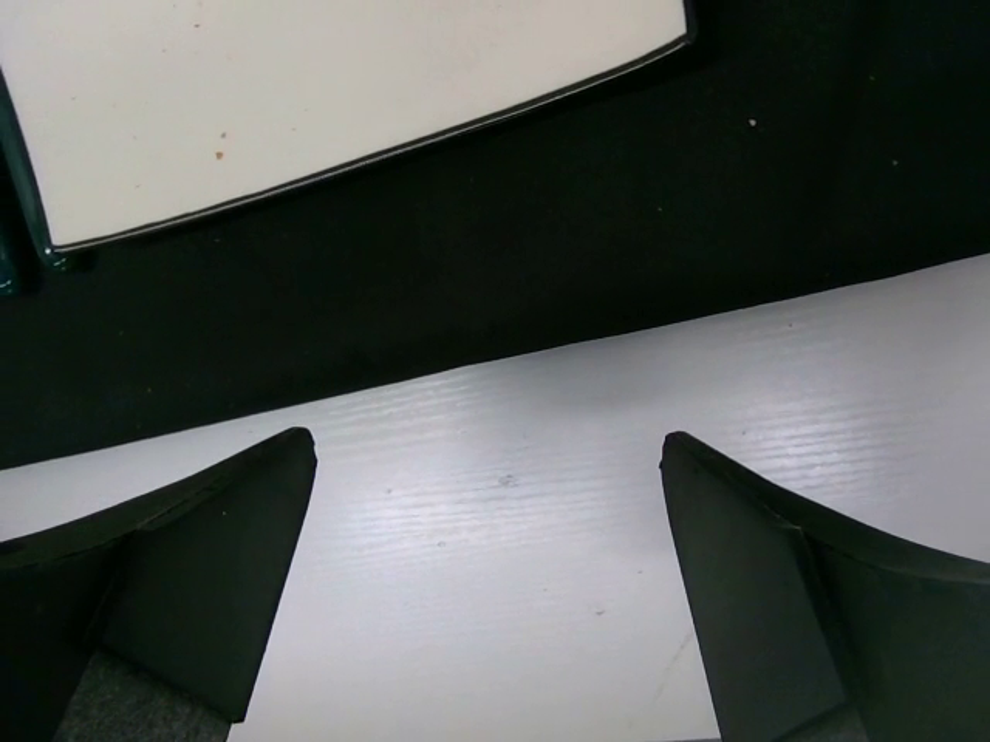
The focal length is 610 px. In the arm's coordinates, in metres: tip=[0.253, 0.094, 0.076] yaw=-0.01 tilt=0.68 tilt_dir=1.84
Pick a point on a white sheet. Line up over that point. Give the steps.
White sheet: at (166, 108)
Spot straight below the gripper: (533, 383)
Offset right in the image ≈ -0.115 m
Offset up in the image ≈ 0.090 m
Image right, in the arm's axes = (cos(yaw), sin(yaw)) = (cos(-0.01), sin(-0.01)) = (1.000, -0.010)
Image up, in the arm's axes = (-sin(yaw), cos(yaw)) = (0.010, 1.000)
Move = offset right × image right + offset up × image up = -0.115 × (1.000, -0.010) + 0.090 × (0.010, 1.000) = (-0.114, 0.091) m
Goal = tip + move = (0.253, 0.094) + (-0.114, 0.091) = (0.139, 0.185) m
Distance to move = √((-0.114)² + 0.091²) = 0.146 m
Already lined up (within 0.02 m)? 0.146 ≥ 0.02, so no
